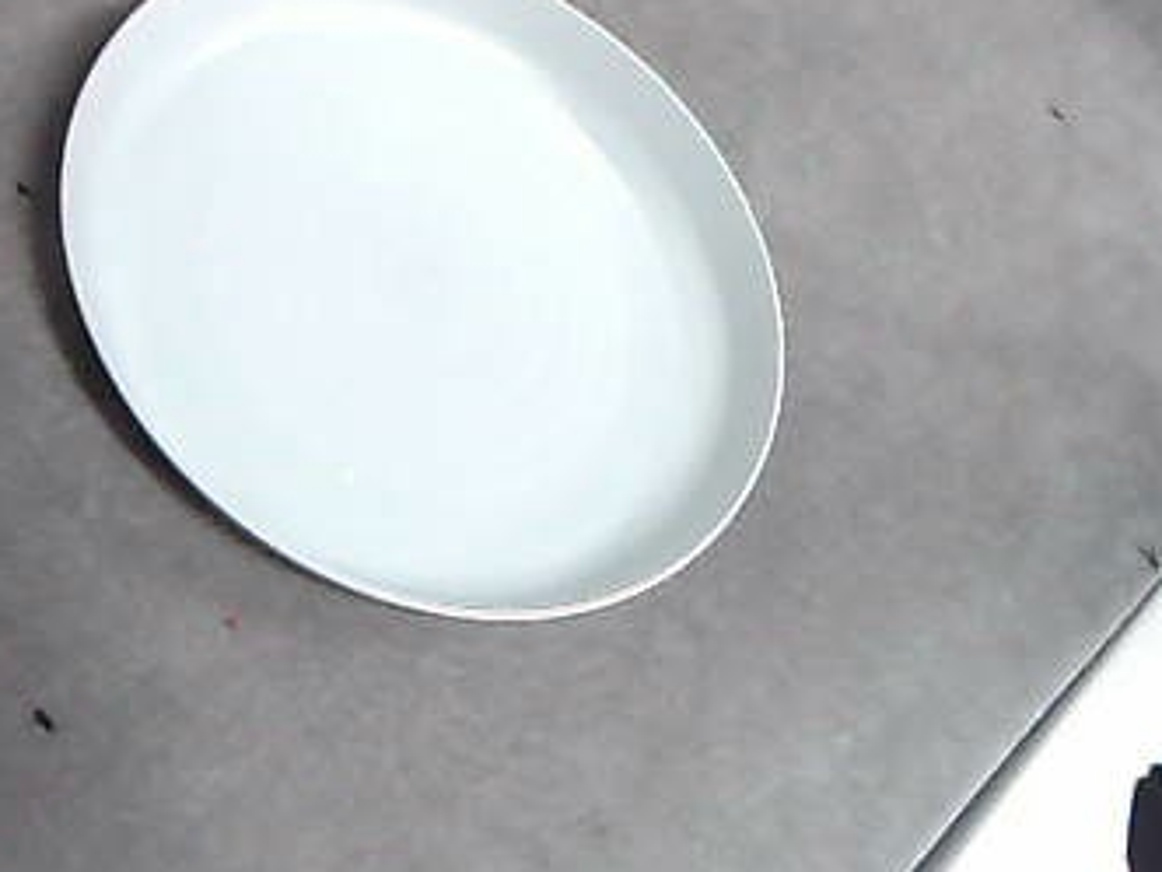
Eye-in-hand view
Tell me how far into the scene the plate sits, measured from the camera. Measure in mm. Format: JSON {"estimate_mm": 398}
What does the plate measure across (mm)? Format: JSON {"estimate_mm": 188}
